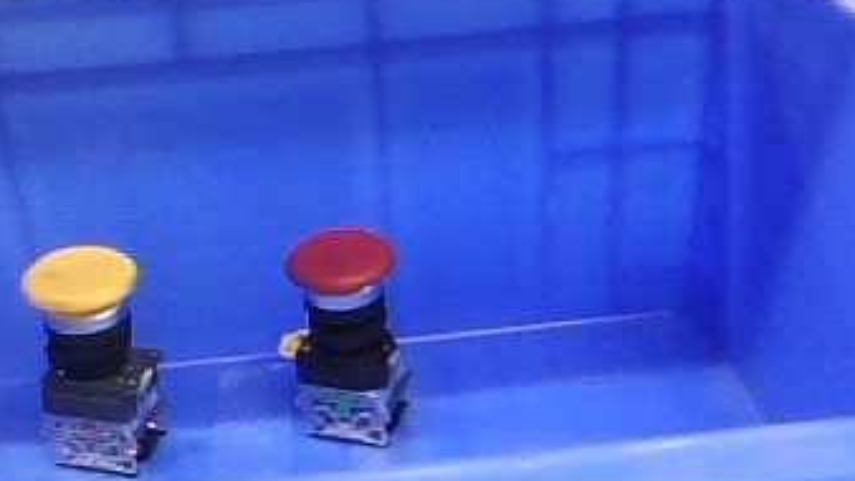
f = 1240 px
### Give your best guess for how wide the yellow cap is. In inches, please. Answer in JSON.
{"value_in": 1.4}

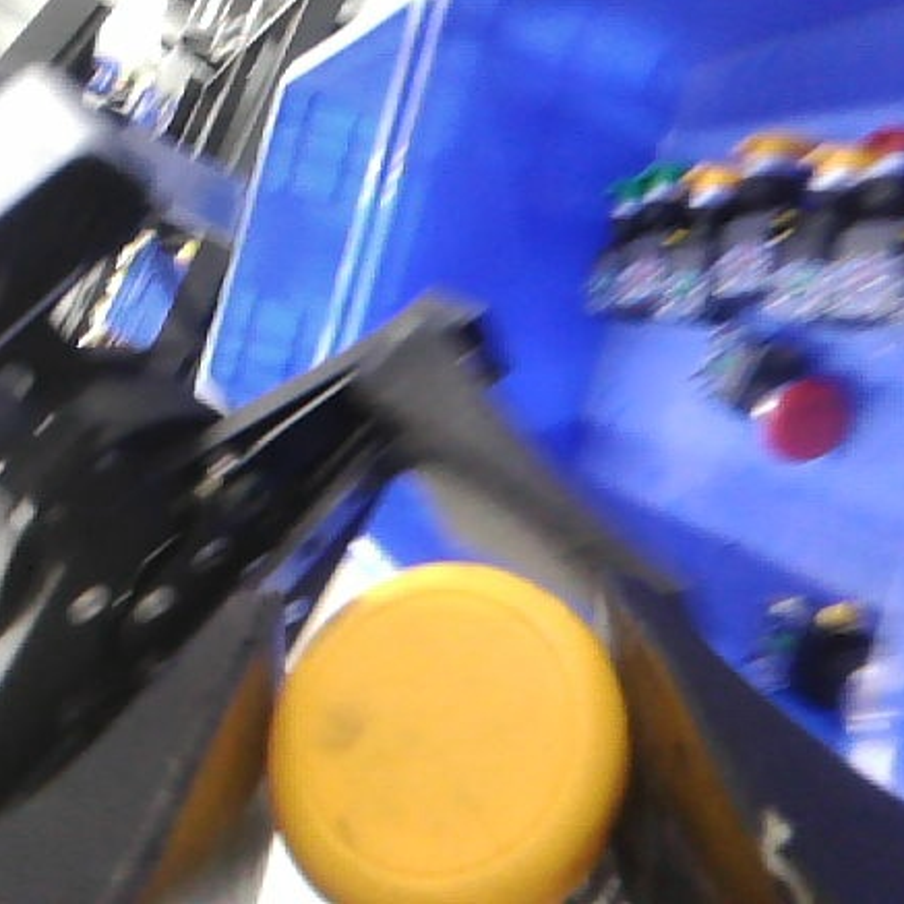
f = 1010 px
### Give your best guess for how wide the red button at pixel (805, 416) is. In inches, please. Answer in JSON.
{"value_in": 1.4}

